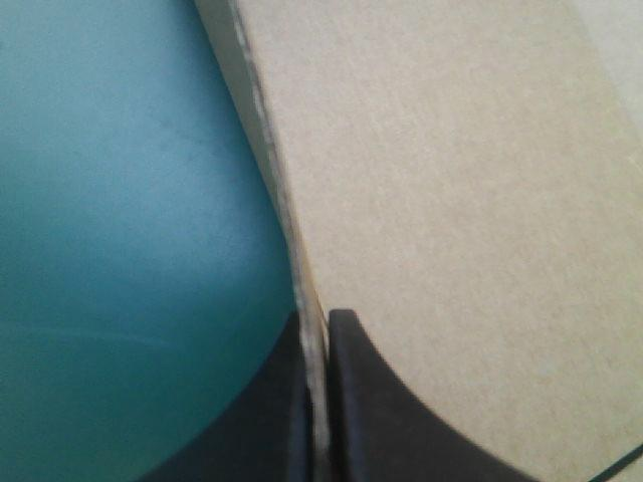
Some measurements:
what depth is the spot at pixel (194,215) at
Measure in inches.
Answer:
around 7.8 inches
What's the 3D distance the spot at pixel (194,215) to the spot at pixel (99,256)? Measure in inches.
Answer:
around 1.5 inches
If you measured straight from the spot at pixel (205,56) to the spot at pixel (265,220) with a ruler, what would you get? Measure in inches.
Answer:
around 2.9 inches
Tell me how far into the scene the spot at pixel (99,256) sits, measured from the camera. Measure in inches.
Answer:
around 7.6 inches
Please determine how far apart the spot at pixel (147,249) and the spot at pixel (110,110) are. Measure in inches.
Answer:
around 2.3 inches
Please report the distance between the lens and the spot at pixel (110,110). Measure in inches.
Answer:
around 7.9 inches
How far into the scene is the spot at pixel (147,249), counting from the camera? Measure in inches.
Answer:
around 7.7 inches
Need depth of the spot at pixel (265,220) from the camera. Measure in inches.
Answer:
around 7.9 inches
